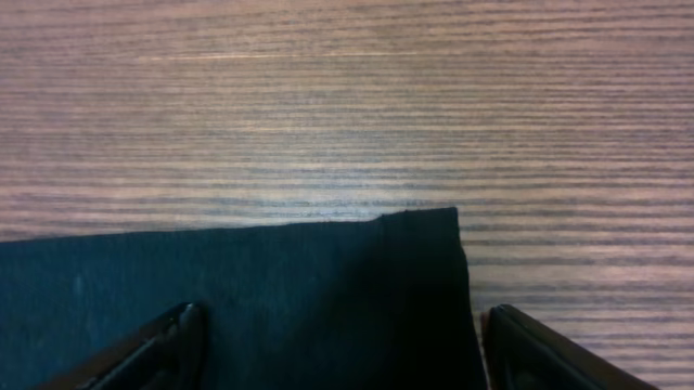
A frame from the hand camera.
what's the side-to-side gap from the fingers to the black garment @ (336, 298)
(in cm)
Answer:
Left 0.2 centimeters.
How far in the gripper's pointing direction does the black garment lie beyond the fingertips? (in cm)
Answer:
0.9 centimeters.
